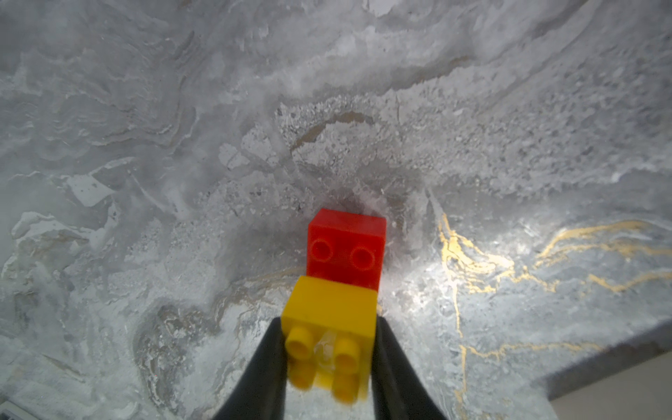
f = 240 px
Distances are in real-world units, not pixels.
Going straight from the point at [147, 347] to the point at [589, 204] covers 239mm.
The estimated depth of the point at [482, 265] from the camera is 100mm.
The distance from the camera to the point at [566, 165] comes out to 86mm.
